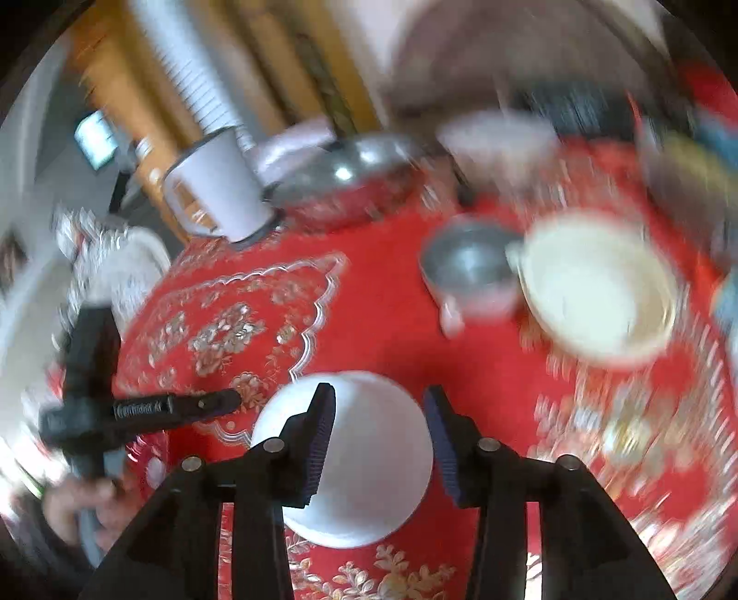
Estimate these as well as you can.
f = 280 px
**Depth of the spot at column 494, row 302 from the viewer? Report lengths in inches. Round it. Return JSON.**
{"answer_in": 8}

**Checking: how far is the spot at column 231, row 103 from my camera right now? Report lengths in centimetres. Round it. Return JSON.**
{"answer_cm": 77}

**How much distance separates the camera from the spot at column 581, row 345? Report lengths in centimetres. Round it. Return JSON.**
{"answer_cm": 15}

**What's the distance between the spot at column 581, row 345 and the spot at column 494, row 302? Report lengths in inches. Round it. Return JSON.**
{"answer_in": 3}

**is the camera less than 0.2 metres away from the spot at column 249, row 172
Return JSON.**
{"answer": false}

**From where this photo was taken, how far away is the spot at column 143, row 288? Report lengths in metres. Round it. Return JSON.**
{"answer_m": 0.83}

